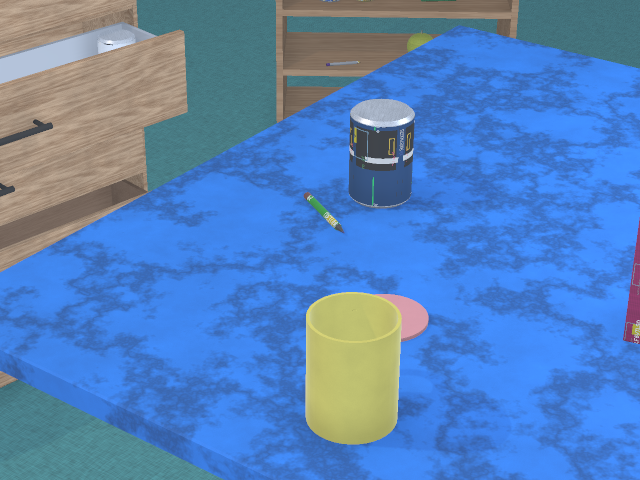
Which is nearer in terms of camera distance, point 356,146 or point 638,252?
point 638,252

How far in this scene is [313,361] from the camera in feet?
3.854

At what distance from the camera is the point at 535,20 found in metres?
4.298

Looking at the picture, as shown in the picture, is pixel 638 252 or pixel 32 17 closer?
pixel 638 252

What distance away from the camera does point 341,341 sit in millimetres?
1145

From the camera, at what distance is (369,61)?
350.5 centimetres

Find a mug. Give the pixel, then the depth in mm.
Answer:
(352, 369), 1156 mm

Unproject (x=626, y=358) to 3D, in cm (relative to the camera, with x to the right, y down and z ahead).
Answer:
(29.6, 11.4, 131.6)

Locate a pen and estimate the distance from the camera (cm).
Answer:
[323,212], 156.0 cm

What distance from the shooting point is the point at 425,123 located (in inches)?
70.84

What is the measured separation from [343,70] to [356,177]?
6.258 feet

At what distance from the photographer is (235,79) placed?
12.635 feet

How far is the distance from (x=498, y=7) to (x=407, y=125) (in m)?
1.944

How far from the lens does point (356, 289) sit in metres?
1.425

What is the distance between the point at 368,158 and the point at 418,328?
0.274m

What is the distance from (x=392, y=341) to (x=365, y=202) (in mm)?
441

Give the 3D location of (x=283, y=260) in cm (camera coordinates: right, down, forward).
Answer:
(-4.0, 2.2, 147.8)

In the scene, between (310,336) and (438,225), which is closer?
(310,336)

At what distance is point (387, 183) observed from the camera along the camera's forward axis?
1566 mm
